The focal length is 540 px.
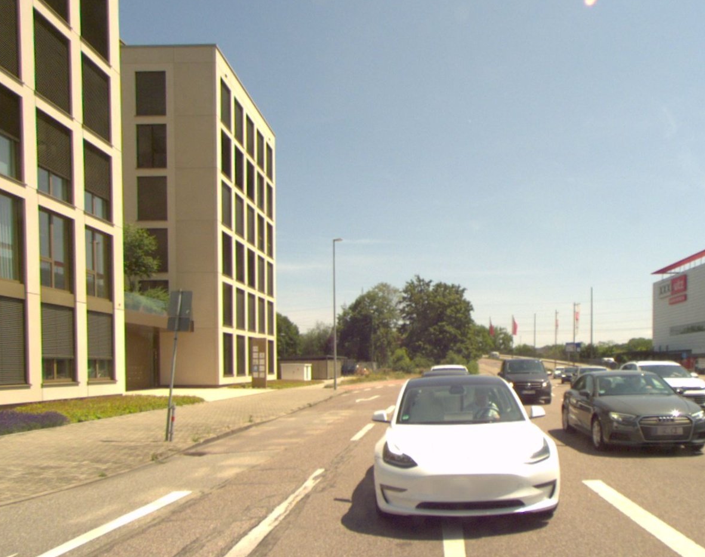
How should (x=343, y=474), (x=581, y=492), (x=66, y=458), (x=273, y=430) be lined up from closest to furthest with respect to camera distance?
1. (x=581, y=492)
2. (x=343, y=474)
3. (x=66, y=458)
4. (x=273, y=430)

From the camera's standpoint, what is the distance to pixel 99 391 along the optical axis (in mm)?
24048

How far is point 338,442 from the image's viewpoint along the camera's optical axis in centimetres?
1223

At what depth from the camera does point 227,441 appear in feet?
45.8

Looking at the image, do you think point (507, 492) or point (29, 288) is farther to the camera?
point (29, 288)

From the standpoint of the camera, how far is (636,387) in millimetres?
10265

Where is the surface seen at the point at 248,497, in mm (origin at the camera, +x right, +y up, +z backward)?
(-1411, -3028, -7289)

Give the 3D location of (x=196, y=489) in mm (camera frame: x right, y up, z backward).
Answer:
(-2302, -3181, -8034)

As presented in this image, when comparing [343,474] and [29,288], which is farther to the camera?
[29,288]

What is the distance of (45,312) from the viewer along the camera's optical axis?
857 inches

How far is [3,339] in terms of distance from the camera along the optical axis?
19.5 meters

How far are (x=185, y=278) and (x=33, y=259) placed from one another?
1777 cm

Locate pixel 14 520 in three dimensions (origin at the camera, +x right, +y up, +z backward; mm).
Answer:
(-4122, -3007, -6773)

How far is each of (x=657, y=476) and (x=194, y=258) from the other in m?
35.5

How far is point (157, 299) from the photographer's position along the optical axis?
36.6 m

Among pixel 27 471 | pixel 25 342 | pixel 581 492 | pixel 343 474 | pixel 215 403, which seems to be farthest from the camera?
pixel 215 403

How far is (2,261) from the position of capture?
2044 centimetres

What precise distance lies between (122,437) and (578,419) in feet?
35.7

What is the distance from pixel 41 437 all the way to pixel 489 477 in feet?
42.9

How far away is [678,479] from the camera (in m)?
6.74

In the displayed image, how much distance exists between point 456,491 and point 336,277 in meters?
33.3

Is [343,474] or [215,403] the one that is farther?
[215,403]

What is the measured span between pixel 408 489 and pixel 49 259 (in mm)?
21436
